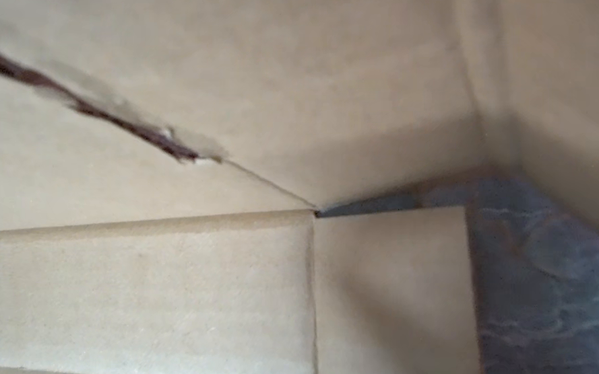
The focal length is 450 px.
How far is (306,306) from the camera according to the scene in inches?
5.37

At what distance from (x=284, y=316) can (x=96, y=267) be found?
79 millimetres

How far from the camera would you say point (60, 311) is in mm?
178

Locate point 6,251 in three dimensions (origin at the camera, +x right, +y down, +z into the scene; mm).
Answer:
(-121, 25, 195)

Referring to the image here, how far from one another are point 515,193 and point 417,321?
4.0cm

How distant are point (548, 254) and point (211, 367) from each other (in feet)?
0.34

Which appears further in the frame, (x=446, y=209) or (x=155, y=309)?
(x=155, y=309)

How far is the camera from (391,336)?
0.404 feet

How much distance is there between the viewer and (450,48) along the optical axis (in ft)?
0.18

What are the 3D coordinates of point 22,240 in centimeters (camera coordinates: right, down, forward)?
(-11.2, 2.0, 19.2)

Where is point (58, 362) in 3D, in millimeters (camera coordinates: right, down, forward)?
(-88, 61, 176)

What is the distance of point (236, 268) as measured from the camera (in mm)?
148

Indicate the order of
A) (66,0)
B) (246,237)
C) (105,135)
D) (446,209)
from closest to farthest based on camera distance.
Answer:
(66,0) → (105,135) → (446,209) → (246,237)

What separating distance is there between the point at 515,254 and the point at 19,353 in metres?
0.18

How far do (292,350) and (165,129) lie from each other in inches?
3.11

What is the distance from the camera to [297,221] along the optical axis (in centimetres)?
14.0

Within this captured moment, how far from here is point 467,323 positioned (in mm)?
114

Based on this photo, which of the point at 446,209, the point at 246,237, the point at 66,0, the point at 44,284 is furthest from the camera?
the point at 44,284

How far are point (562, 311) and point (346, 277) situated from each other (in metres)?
0.06

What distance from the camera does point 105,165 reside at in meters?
0.11

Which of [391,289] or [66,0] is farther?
[391,289]

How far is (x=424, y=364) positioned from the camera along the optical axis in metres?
0.12
